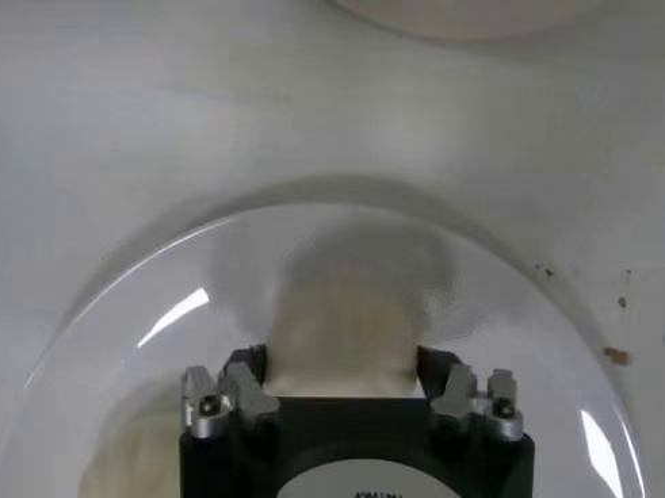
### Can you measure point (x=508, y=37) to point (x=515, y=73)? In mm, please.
23 millimetres

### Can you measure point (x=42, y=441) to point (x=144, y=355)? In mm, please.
60 millimetres

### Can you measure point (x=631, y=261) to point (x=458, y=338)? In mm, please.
114 millimetres

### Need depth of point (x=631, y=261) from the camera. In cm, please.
26 centimetres

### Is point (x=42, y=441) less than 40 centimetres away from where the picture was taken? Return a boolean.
true

